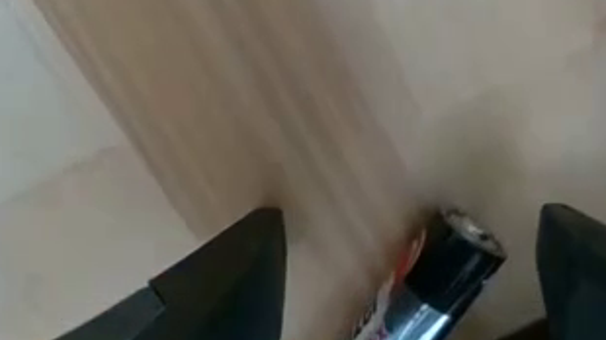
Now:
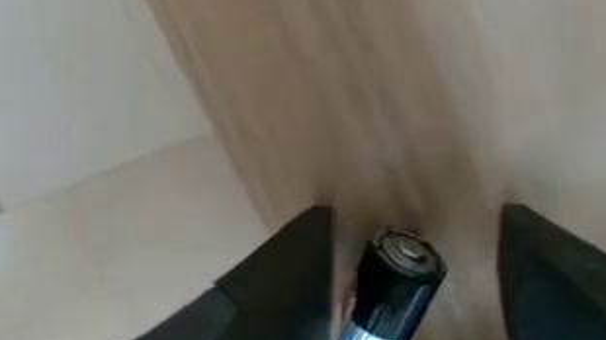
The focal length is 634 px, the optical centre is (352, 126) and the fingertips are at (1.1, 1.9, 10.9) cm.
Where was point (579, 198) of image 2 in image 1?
[510, 173]
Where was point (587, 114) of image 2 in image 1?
[501, 87]
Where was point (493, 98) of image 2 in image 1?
[404, 78]
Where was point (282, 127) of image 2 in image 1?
[194, 127]
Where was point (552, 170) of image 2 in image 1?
[477, 151]
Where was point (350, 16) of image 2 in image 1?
[254, 18]
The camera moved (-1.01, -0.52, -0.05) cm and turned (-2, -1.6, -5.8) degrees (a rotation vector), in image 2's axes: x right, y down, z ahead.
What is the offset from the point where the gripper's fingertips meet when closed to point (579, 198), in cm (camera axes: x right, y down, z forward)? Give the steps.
Same point in image 1: (510, 173)
Lens distortion: small
With the camera's turn undone = (510, 173) rotated by (2, 1.6, 5.8) degrees = (524, 168)
Parallax in x = 524 - 579 = -55 px
Pixels from centre = 524 - 352 = 172 px
Depth = (focal length * move right - pixels from centre * move ahead) / parallax = (634 * (-1.01) - 172 * (-0.05)) / (-55) = (-640.34 - (-8.6)) / (-55) = -631.74 / (-55) = 11.5 cm
Right of the camera = (x - centre x) * depth / focal length = (579 - 352) * 11.5 / 634 = 4.1 cm
Down from the camera = (y - centre y) * depth / focal length = (198 - 126) * 11.5 / 634 = 1.3 cm
From the fingertips = (right, down, depth) - fingertips = (4.1, 1.3, 11.5) - (1.1, 1.9, 10.9) = (3.0, -0.6, 0.6) cm
Is that point where the fingertips would close? maybe
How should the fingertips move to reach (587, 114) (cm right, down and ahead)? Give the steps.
Same point in image 1: (501, 87)
Lens distortion: small
With the camera's turn undone = (501, 87) rotated by (2, 1.6, 5.8) degrees = (525, 81)
Parallax in x = 525 - 587 = -62 px
Pixels from centre = 525 - 352 = 173 px
Depth = (focal length * move right - pixels from centre * move ahead) / parallax = (634 * (-1.01) - 173 * (-0.05)) / (-62) = (-640.34 - (-8.65)) / (-62) = -631.69 / (-62) = 10.2 cm
Right of the camera = (x - centre x) * depth / focal length = (587 - 352) * 10.2 / 634 = 3.8 cm
Down from the camera = (y - centre y) * depth / focal length = (114 - 126) * 10.2 / 634 = -0.2 cm
From the fingertips = (right, down, depth) - fingertips = (3.8, -0.2, 10.2) - (1.1, 1.9, 10.9) = (2.7, -2.1, -0.7) cm
Is that point where the fingertips would close? no
